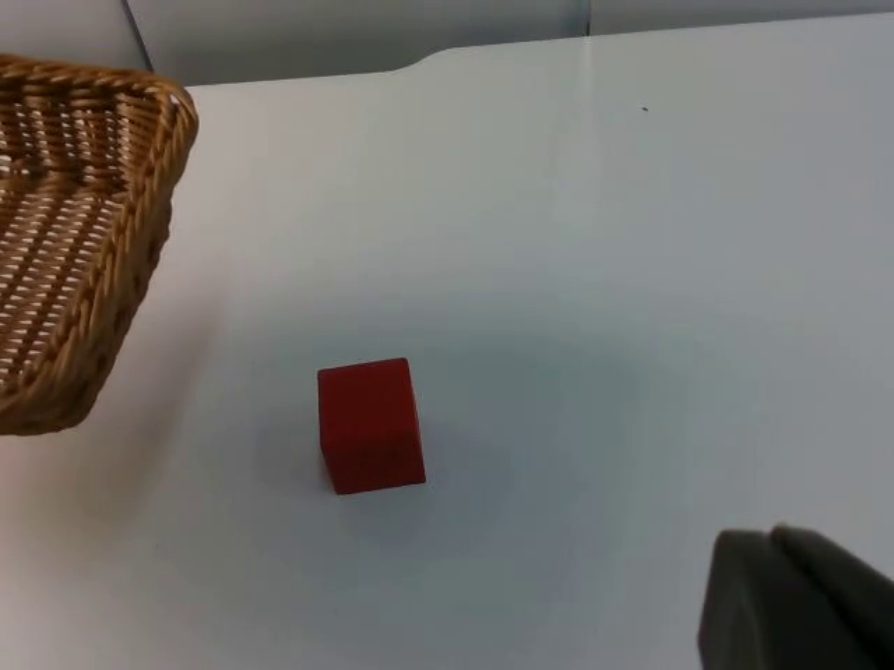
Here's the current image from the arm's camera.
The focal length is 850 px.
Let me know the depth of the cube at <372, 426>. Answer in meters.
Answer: 0.423 meters
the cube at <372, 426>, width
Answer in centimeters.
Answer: 4.9 centimeters
